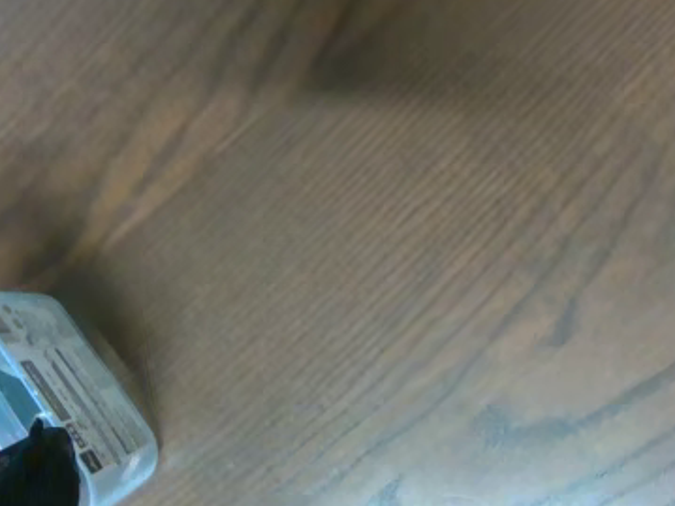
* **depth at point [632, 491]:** 267 millimeters
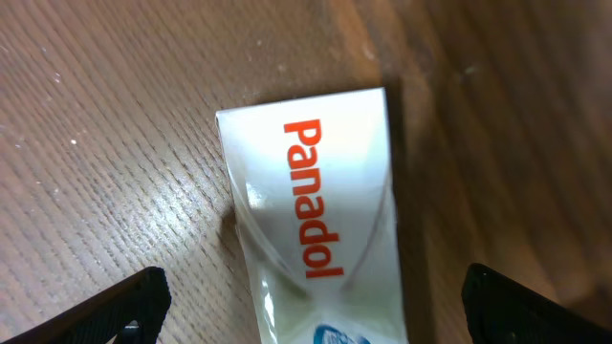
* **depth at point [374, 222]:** 93 millimeters
